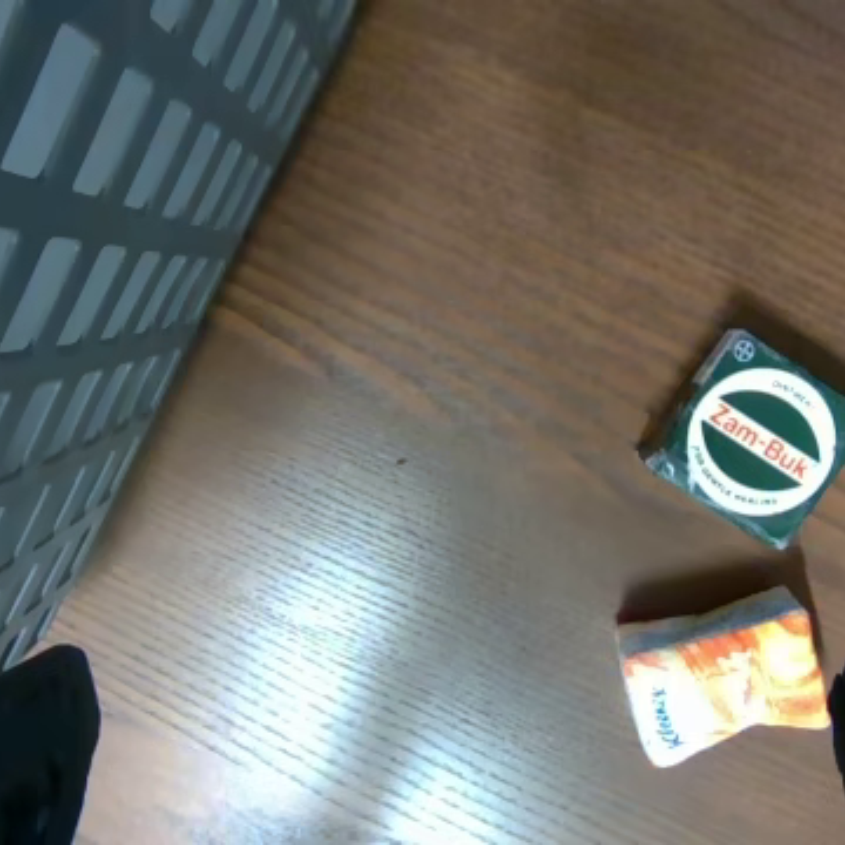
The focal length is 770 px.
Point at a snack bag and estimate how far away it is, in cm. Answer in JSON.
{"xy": [719, 667], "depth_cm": 28.8}
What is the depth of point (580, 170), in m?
0.306
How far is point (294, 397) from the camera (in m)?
0.323
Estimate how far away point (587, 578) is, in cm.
32.3
